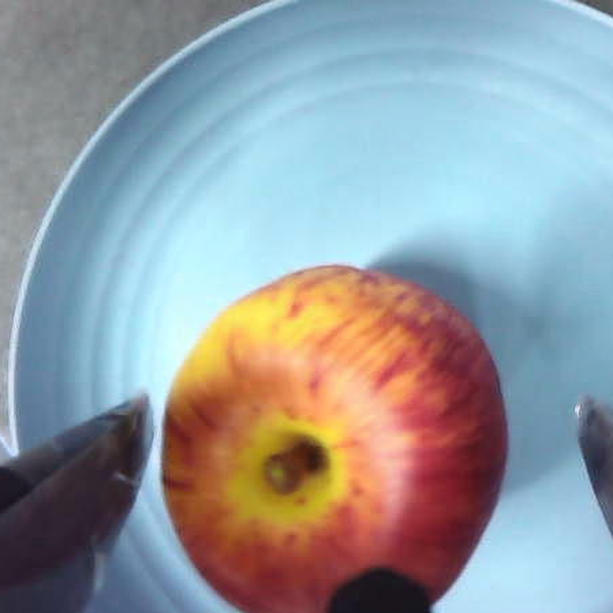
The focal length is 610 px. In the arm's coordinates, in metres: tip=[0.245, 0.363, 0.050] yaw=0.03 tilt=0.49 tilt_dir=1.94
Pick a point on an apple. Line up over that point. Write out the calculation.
Apple: at (336, 432)
Going straight down, the gripper lands at: (369, 411)
Offset right in the picture ≈ -0.001 m
Offset up in the picture ≈ 0.000 m
Picture right, in the arm's axes = (cos(yaw), sin(yaw)) = (cos(0.03), sin(0.03)) = (1.000, 0.030)
Picture up, in the arm's axes = (-sin(yaw), cos(yaw)) = (-0.030, 1.000)
Move = offset right * picture right + offset up * picture up = -0.001 * (1.000, 0.030) + 0.000 * (-0.030, 1.000) = (-0.001, 0.000) m
Target = tip + move = (0.245, 0.363) + (-0.001, 0.000) = (0.244, 0.363) m
Distance to move = sqrt((-0.001)^2 + 0.000^2) = 0.001 m
Lined up to begin with (within 0.02 m)? 0.001 < 0.02, so yes
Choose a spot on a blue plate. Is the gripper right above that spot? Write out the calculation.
Blue plate: at (478, 138)
Going straight down, the gripper lands at: (369, 411)
Offset right in the picture ≈ 0.023 m
Offset up in the picture ≈ 0.068 m
Picture right, in the arm's axes = (cos(yaw), sin(yaw)) = (cos(0.03), sin(0.03)) = (1.000, 0.030)
Picture up, in the arm's axes = (-sin(yaw), cos(yaw)) = (-0.030, 1.000)
Move = offset right * picture right + offset up * picture up = 0.023 * (1.000, 0.030) + 0.068 * (-0.030, 1.000) = (0.021, 0.069) m
Target = tip + move = (0.245, 0.363) + (0.021, 0.069) = (0.266, 0.432) m
Distance to move = sqrt(0.021^2 + 0.069^2) = 0.072 m
Lined up (within 0.02 m)? 0.072 >= 0.02, so no
